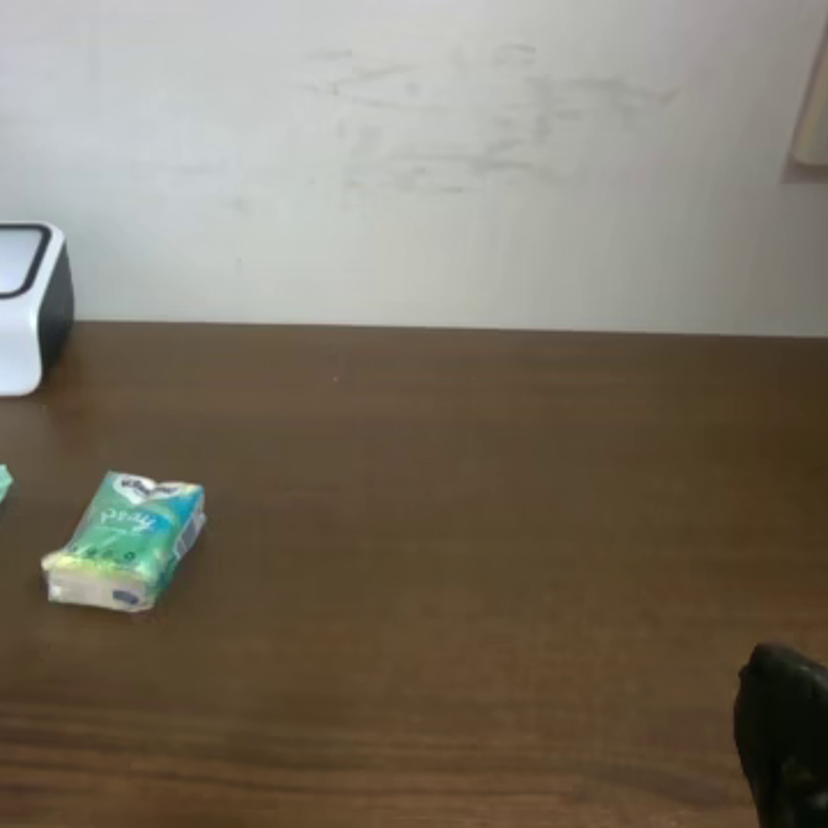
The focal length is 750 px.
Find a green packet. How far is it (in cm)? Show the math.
Position in the image: (113, 564)
Edges: (83, 603), (166, 484)
Apparent span = √((166 − 83)² + (603 − 484)²) = 145 px
Physical span ≈ 6.8 cm
Depth = focal length × physical span / apparent span = 750 × 6.8 / 145 = 35.2 cm
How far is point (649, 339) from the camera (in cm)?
62.8
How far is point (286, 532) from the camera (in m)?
0.393
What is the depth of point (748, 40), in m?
0.522
